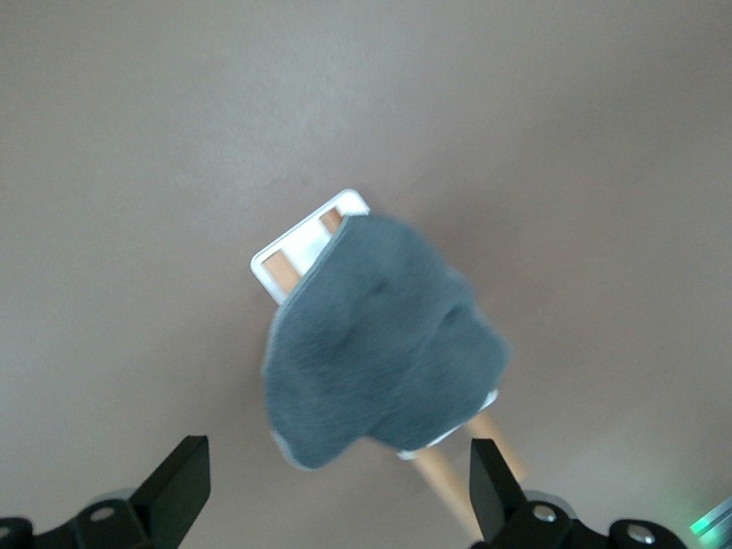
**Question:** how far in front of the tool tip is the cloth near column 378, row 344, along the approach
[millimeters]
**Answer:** 103 mm.

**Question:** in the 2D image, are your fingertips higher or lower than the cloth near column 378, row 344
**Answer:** Lower.

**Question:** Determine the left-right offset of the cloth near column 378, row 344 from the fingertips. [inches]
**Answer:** Right 0.6 in.

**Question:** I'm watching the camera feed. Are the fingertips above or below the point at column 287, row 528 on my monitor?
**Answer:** Above.

